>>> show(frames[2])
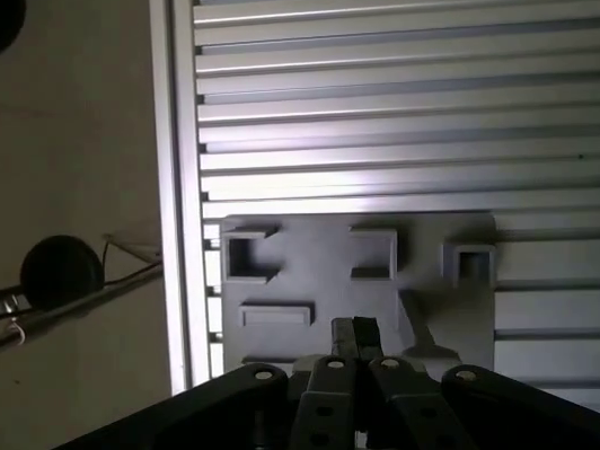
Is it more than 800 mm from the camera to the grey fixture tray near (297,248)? no
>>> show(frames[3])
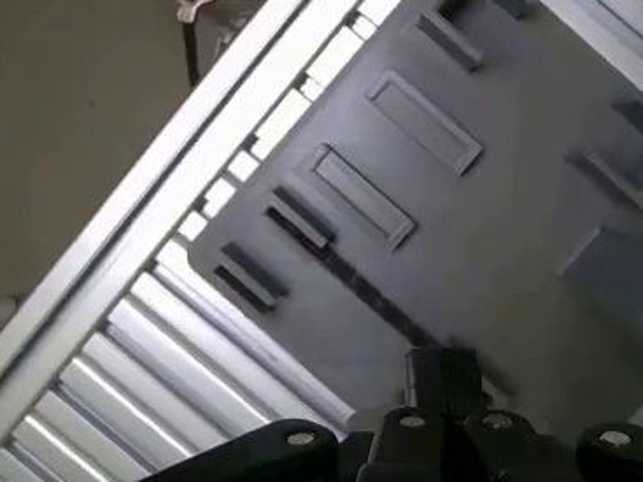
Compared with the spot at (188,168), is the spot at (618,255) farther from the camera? no
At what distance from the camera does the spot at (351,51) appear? Looking through the camera, the spot at (351,51) is about 331 mm away.
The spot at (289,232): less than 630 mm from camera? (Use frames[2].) yes
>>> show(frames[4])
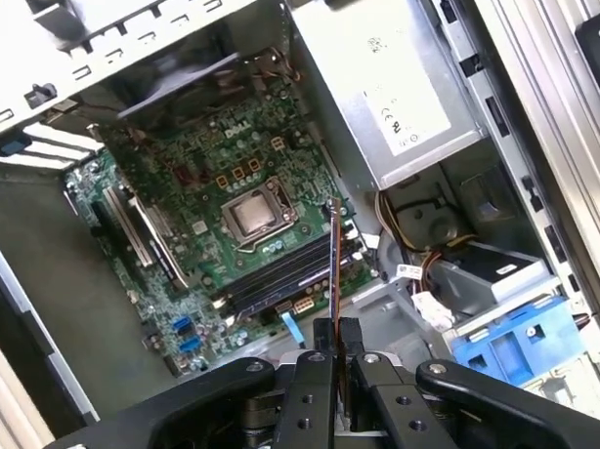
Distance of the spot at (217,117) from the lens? The spot at (217,117) has a depth from the camera of 391 mm.
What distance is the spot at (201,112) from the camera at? The estimated depth of the spot at (201,112) from the camera is 326 mm.
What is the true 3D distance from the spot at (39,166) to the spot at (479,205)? The 3D distance between the spot at (39,166) and the spot at (479,205) comes to 379 mm.
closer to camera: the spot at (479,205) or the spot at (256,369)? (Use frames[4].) When the spot at (479,205) and the spot at (256,369) are compared by distance to the camera, the closer is the spot at (256,369).
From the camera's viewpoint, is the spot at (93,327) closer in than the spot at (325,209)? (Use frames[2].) no
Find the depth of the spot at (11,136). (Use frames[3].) Relative to the camera, the spot at (11,136) sits at a depth of 1172 mm.
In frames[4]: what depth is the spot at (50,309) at The spot at (50,309) sits 295 mm from the camera.
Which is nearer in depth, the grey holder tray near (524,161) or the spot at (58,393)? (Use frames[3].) Of the two, the grey holder tray near (524,161) and the spot at (58,393), the one nearest the camera is the grey holder tray near (524,161).
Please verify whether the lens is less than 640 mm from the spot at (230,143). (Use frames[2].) yes
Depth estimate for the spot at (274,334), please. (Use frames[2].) The spot at (274,334) lies at roughly 365 mm from the camera.
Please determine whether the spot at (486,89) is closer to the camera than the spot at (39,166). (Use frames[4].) yes
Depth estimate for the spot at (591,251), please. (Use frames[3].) From where the picture was taken, the spot at (591,251) is about 309 mm away.
